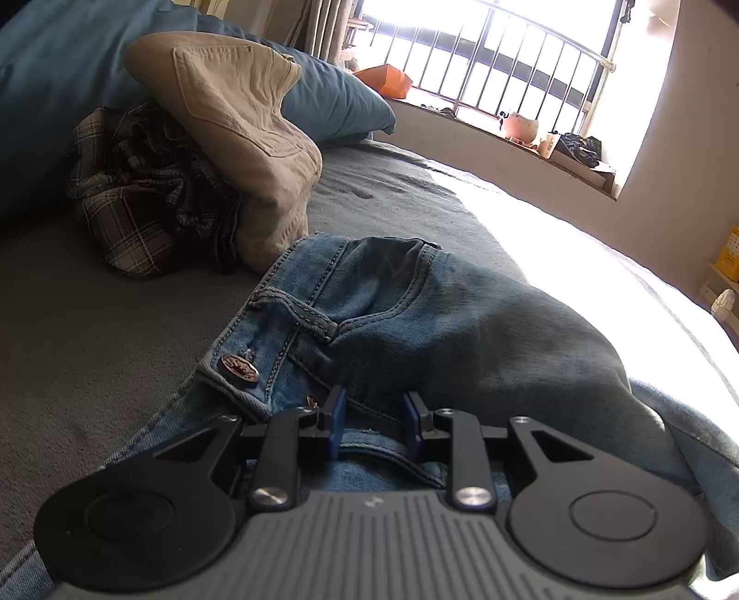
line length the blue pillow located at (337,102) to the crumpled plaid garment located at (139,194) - 17.2 inches
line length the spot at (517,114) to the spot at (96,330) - 78.6 inches
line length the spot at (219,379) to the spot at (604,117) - 90.1 inches
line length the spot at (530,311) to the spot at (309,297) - 4.9 inches
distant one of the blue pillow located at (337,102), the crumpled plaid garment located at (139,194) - the blue pillow
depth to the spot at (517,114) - 59.8 inches
